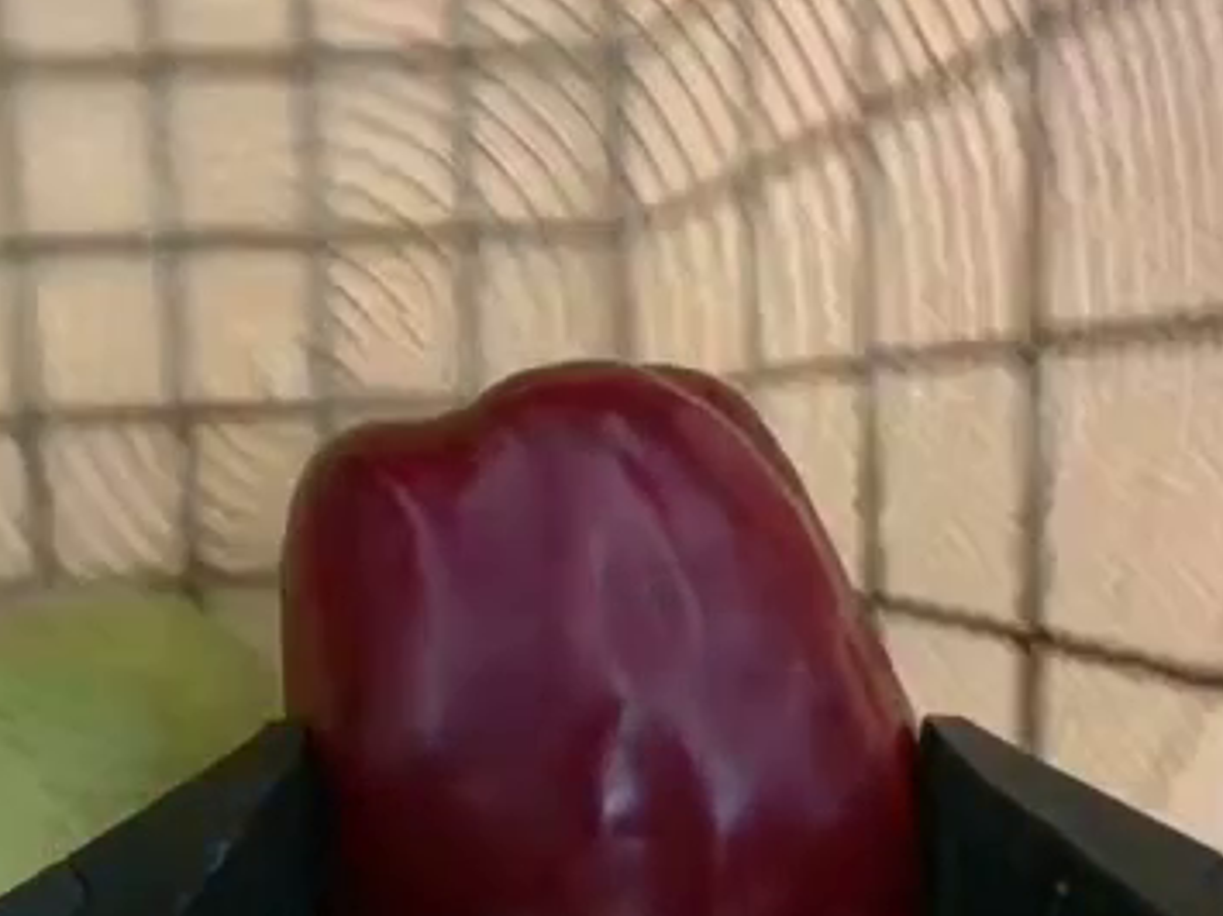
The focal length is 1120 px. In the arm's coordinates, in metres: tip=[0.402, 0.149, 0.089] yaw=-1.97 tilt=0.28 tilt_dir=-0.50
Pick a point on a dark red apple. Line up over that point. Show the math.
Dark red apple: at (604, 766)
Spot straight below the gripper: (593, 770)
Gap right in the image ~ -0.001 m
Gap up in the image ~ 0.005 m
Image right, in the arm's axes = (cos(yaw), sin(yaw)) = (cos(-1.97), sin(-1.97)) = (-0.389, -0.921)
Image up, in the arm's axes = (-sin(yaw), cos(yaw)) = (0.921, -0.389)
Move = gap right * image right + gap up * image up = -0.001 * (-0.389, -0.921) + 0.005 * (0.921, -0.389) = (0.005, -0.001) m
Target = tip + move = (0.402, 0.149) + (0.005, -0.001) = (0.407, 0.148) m
Distance to move = sqrt(0.005**2 + (-0.001)**2) = 0.005 m
Already lined up (within 0.02 m)? 0.005 < 0.02, so yes
